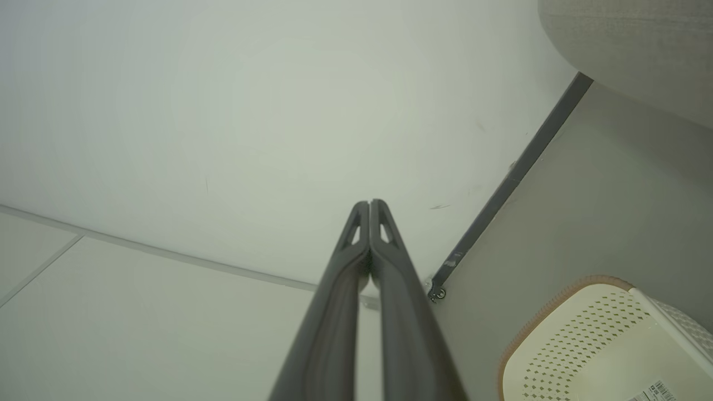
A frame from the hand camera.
depth to the spot at <260, 117>:
713mm.
depth reading for the spot at <56, 82>:
651mm.
the spot at <455, 49> z-depth:
614mm.
depth at the spot at <252, 267>:
1056mm.
real distance the spot at <447, 50> to the spot at <260, 117>:
478mm.
